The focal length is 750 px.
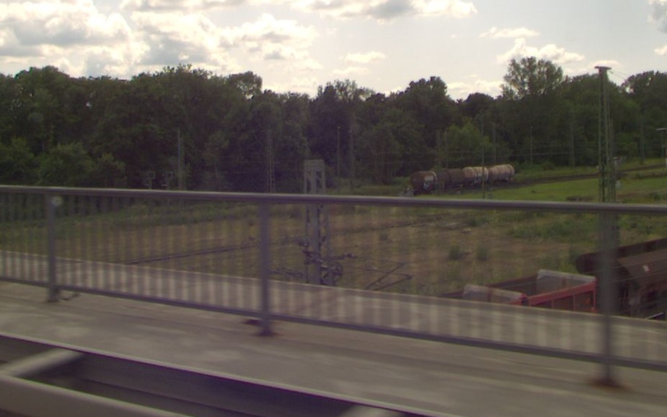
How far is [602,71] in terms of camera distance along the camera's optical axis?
54650 mm

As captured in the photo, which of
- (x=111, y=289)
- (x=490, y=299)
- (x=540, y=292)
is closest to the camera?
(x=111, y=289)

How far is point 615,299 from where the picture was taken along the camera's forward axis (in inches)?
1412

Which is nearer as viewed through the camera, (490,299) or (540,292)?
(490,299)

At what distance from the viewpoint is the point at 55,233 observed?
6623 millimetres

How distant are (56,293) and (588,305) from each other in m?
30.7

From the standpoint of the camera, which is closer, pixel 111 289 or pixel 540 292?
pixel 111 289

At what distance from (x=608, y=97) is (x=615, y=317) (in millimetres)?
23440

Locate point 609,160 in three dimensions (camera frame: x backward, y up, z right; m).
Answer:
(-54.90, 3.43, 19.52)

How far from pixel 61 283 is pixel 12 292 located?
69 cm

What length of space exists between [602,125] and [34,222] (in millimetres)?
53656

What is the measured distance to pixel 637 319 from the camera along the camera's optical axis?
121 ft

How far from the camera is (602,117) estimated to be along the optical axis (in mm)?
55359

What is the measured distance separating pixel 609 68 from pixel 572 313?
91.6ft

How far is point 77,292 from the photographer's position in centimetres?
670

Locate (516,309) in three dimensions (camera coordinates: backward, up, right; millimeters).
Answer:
(-30840, -3812, 7210)

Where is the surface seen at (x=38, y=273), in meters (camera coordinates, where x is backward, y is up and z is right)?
(-8.08, -0.67, -3.21)

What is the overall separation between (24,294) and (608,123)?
5325 cm

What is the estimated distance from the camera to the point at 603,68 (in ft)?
179

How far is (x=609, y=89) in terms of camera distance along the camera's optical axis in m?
54.9

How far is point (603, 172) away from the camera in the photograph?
181 feet

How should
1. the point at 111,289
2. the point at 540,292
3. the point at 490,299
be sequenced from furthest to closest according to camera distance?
1. the point at 540,292
2. the point at 490,299
3. the point at 111,289
